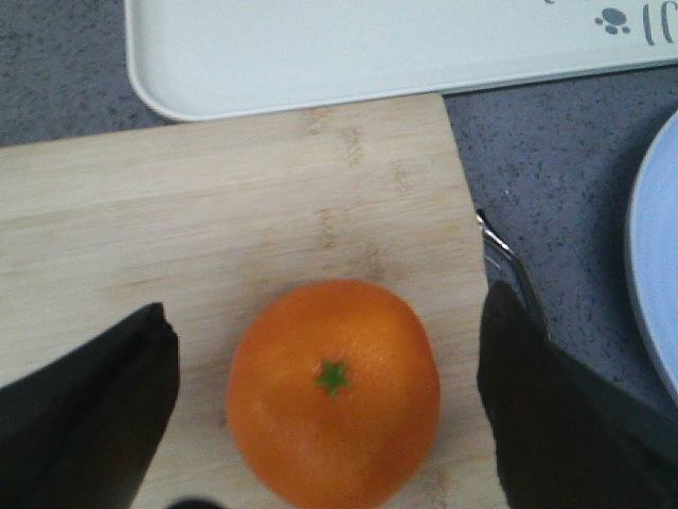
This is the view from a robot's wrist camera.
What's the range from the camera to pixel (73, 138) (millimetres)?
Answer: 238 millimetres
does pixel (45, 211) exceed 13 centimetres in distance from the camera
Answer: yes
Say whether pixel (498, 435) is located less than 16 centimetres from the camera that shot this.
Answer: yes
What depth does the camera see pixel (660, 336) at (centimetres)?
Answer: 22.7 centimetres
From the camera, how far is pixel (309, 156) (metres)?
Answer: 0.246 metres
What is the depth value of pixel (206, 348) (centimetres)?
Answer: 21.4 centimetres
